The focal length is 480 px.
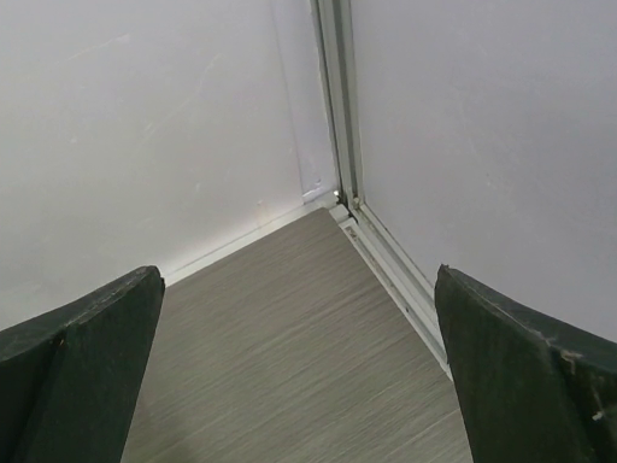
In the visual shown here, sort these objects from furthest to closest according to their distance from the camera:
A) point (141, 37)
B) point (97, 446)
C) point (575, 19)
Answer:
point (141, 37)
point (575, 19)
point (97, 446)

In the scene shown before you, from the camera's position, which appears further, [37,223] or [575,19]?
[37,223]

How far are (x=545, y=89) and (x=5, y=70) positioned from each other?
16.44 inches

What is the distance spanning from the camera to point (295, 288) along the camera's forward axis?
0.62 metres

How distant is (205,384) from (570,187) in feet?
1.44

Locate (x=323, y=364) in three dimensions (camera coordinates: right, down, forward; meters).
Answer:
(0.018, 0.155, 0.556)

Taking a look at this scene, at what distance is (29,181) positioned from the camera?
47.1cm

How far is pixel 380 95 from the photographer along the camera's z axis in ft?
1.66

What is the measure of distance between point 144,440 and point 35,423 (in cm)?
51.7

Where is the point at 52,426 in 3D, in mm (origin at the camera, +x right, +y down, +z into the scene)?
(-47, 36, 86)

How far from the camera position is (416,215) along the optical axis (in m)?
0.57

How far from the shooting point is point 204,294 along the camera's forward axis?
0.63 meters

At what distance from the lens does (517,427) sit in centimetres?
9.4

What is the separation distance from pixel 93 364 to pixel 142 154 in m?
0.45

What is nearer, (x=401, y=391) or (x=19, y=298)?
(x=401, y=391)

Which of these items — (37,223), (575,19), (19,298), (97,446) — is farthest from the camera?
(19,298)

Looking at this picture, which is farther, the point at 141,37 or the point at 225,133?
the point at 225,133

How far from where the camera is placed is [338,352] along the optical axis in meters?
0.56

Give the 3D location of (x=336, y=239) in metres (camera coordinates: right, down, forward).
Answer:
(0.039, 0.010, 0.651)

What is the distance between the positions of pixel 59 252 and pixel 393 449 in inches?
17.17

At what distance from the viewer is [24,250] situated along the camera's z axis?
0.53 metres

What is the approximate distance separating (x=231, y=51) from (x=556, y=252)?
352 mm

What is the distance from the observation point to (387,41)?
43.8 centimetres
